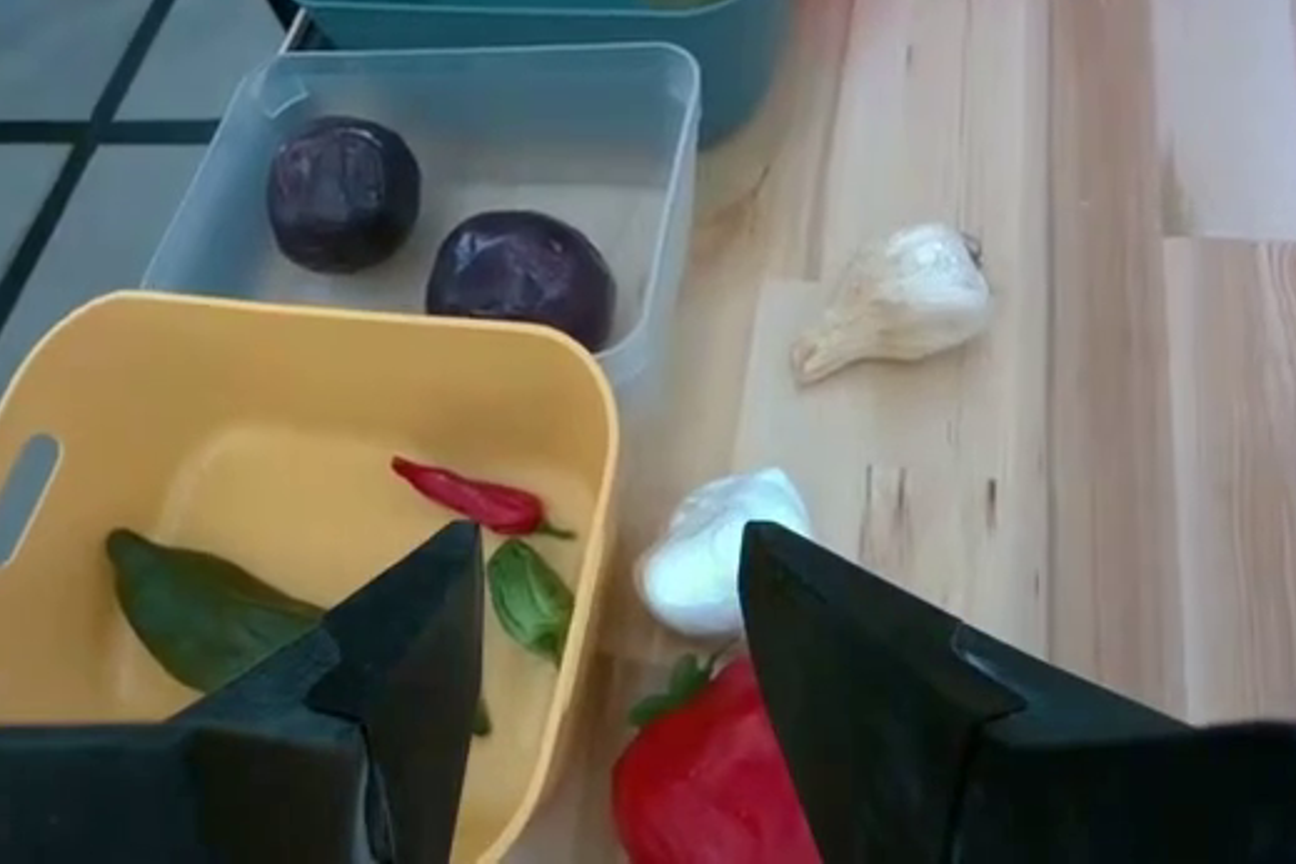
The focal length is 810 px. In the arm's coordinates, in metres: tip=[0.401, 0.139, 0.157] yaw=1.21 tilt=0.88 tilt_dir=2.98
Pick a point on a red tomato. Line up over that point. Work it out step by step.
Red tomato: at (717, 775)
Spot straight below the gripper: (682, 704)
Offset right in the image ~ 0.007 m
Offset up in the image ~ -0.016 m
Image right, in the arm's axes = (cos(yaw), sin(yaw)) = (cos(1.21), sin(1.21)) = (0.353, 0.936)
Image up, in the arm's axes = (-sin(yaw), cos(yaw)) = (-0.936, 0.353)
Move = offset right * image right + offset up * image up = 0.007 * (0.353, 0.936) + (-0.016) * (-0.936, 0.353) = (0.017, 0.001) m
Target = tip + move = (0.401, 0.139) + (0.017, 0.001) = (0.418, 0.140) m
Length of the move = sqrt(0.017**2 + 0.001**2) = 0.017 m
Lined up already (within 0.02 m)? 0.017 < 0.02, so yes
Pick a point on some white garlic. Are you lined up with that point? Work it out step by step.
White garlic: at (717, 553)
Spot straight below the gripper: (682, 704)
Offset right in the image ~ 0.012 m
Offset up in the image ~ 0.038 m
Image right, in the arm's axes = (cos(yaw), sin(yaw)) = (cos(1.21), sin(1.21)) = (0.353, 0.936)
Image up, in the arm's axes = (-sin(yaw), cos(yaw)) = (-0.936, 0.353)
Move = offset right * image right + offset up * image up = 0.012 * (0.353, 0.936) + 0.038 * (-0.936, 0.353) = (-0.031, 0.025) m
Target = tip + move = (0.401, 0.139) + (-0.031, 0.025) = (0.370, 0.164) m
Length of the move = sqrt((-0.031)**2 + 0.025**2) = 0.040 m
Lined up (within 0.02 m)? 0.040 >= 0.02, so no
